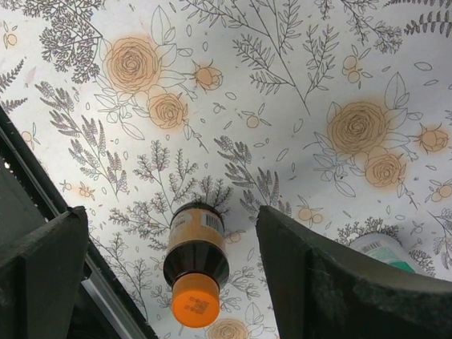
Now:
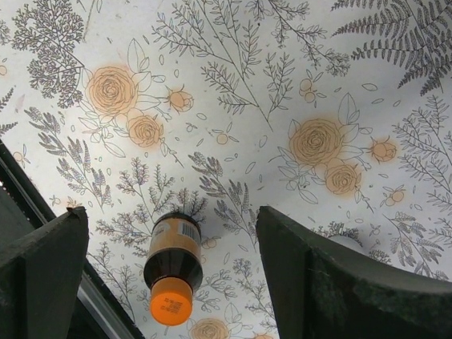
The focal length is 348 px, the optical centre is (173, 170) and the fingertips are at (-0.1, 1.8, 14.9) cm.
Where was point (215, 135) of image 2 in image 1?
[245, 117]
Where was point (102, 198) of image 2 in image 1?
[117, 184]
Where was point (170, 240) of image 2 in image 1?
[192, 232]
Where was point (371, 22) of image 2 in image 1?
out of view
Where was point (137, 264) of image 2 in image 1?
[152, 258]
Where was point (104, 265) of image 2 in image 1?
[117, 258]
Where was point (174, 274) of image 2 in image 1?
[198, 270]
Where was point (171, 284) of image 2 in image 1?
[196, 280]
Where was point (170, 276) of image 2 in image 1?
[195, 271]
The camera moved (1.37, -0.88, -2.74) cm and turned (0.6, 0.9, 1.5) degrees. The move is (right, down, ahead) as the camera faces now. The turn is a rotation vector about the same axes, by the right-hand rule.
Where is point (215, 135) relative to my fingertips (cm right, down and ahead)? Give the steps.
In image 1: (245, 117)
Lens distortion: small
With the camera's turn undone = (245, 117) rotated by (-0.6, -0.9, -1.5) degrees = (238, 119)
Parallax in x = 238 - 215 = 23 px
Pixels from centre = 238 - 173 = 65 px
Depth = (focal length · move right - pixels from centre · move ahead) / parallax = (348 · 1.37 - 65 · (-2.74)) / 23 = (476.76 - (-178.1)) / 23 = 654.86 / 23 = 28.5 cm
Right of the camera = (x - centre x) · depth / focal length = (215 - 173) · 28.5 / 348 = 3.4 cm
Down from the camera = (y - centre y) · depth / focal length = (135 - 170) · 28.5 / 348 = -2.9 cm
Offset = (right, down, depth) - fingertips = (3.4, -2.9, 28.5) - (-0.1, 1.8, 14.9) = (3.5, -4.7, 13.6) cm
Between the fingers? no
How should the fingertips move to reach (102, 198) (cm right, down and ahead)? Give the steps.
In image 1: (117, 184)
Lens distortion: small
With the camera's turn undone = (117, 184) rotated by (-0.6, -0.9, -1.5) degrees = (112, 189)
Parallax in x = 112 - 102 = 10 px
Pixels from centre = 112 - 173 = -61 px
Depth = (focal length · move right - pixels from centre · move ahead) / parallax = (348 · 1.37 - (-61) · (-2.74)) / 10 = (476.76 - 167.14) / 10 = 309.62 / 10 = 31.0 cm
Right of the camera = (x - centre x) · depth / focal length = (102 - 173) · 31.0 / 348 = -6.3 cm
Down from the camera = (y - centre y) · depth / focal length = (198 - 170) · 31.0 / 348 = 2.5 cm
Offset = (right, down, depth) - fingertips = (-6.3, 2.5, 31.0) - (-0.1, 1.8, 14.9) = (-6.2, 0.7, 16.1) cm
Between the fingers? no
